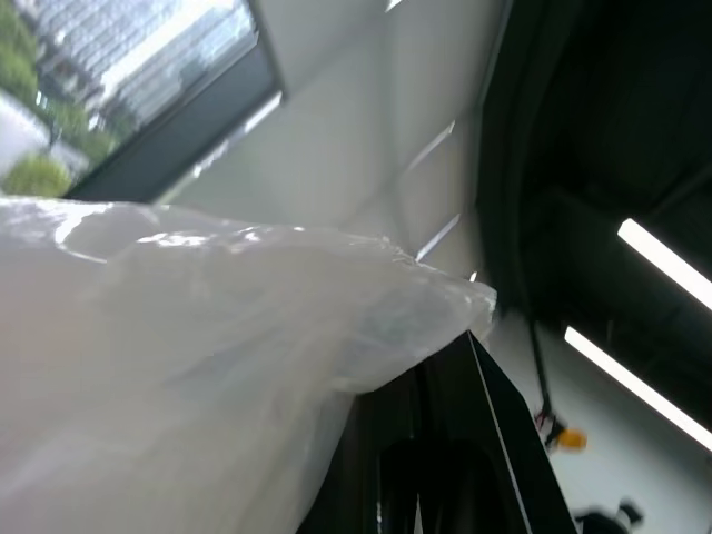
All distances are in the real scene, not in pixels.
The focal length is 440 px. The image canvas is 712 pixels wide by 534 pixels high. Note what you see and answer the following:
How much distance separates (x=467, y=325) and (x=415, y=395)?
1.5 centimetres

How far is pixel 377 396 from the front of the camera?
0.068m

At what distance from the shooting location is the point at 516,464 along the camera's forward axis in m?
0.063

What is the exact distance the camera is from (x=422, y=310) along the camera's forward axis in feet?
0.255

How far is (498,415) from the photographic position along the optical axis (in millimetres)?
66

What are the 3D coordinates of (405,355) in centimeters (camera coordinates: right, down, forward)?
(0.8, 1.4, 7.3)

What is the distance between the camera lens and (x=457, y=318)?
0.249ft

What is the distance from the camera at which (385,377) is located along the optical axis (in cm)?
7.2

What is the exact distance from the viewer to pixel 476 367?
7.1 centimetres

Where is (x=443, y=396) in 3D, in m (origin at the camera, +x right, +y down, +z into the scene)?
(0.013, 0.020, 0.067)

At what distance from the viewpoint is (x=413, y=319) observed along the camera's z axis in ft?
0.253

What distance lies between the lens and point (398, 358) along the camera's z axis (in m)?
0.073

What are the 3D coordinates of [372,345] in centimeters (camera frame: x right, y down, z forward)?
(0.3, 1.3, 7.6)
